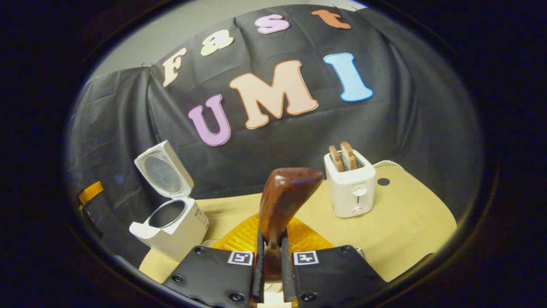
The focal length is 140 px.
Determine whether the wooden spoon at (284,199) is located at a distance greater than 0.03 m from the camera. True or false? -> true
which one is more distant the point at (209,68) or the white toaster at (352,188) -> the point at (209,68)
